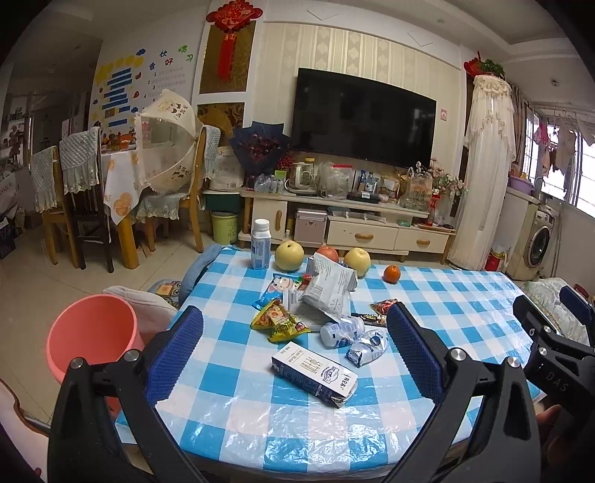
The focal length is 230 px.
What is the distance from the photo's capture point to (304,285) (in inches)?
20.20

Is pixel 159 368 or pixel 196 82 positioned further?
pixel 196 82

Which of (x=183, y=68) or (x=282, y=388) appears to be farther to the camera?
(x=183, y=68)

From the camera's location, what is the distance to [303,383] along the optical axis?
0.300 metres

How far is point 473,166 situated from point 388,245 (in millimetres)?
1100

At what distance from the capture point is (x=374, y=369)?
34.3cm

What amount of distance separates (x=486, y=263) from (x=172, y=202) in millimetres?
2833

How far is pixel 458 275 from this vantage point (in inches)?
27.24

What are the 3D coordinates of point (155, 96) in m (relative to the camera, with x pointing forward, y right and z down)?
(1.505, -1.287, -1.361)

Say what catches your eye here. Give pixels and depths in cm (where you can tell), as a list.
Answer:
- pink bin (91, 336)
- crushed small bottle (342, 330): 40.1 cm
- large white bag (329, 292): 43.3 cm
- blue-white pouch (366, 347): 36.6 cm
- TV cabinet (334, 222): 161.8 cm
- upright bottle (260, 249): 60.6 cm

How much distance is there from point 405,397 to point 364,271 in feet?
1.266

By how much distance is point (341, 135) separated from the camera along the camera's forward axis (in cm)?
163.8

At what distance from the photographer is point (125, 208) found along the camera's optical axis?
3.658 feet

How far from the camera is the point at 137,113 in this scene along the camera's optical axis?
0.906 m

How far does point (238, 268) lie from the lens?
0.630 meters

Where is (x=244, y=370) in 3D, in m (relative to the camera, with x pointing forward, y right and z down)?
(0.327, -0.081, 0.210)

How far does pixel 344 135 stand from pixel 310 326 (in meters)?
1.622

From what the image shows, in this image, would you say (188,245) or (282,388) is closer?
(282,388)
